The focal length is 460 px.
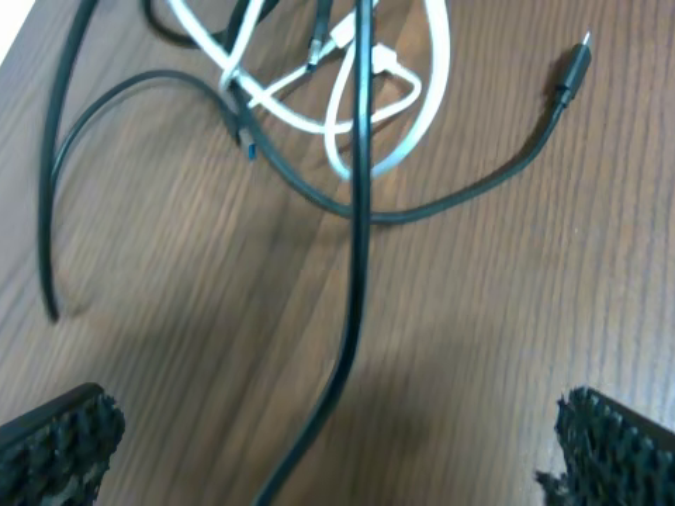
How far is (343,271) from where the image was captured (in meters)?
0.206

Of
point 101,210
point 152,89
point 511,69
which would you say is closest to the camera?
point 511,69

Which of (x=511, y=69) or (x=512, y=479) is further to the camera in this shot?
(x=511, y=69)

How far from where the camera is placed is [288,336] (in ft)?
0.672

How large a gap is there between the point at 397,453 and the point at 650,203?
0.137 m

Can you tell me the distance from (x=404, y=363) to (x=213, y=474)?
0.315ft

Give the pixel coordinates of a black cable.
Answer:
[360,253]

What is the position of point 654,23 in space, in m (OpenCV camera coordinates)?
(0.138, -0.100, 0.195)

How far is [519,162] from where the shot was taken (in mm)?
194

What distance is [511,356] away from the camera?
172 millimetres

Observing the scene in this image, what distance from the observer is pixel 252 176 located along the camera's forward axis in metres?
0.242

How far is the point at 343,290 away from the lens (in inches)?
8.01

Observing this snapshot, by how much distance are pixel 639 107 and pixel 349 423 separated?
17.6cm

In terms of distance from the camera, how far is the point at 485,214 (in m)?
0.193

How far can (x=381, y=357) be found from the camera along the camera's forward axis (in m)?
0.188

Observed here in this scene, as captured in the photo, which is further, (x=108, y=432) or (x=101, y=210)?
(x=101, y=210)

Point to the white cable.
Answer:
(332, 124)

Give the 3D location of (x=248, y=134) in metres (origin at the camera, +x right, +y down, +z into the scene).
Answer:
(-0.049, -0.065, 0.250)

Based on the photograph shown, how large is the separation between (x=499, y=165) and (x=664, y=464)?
152mm
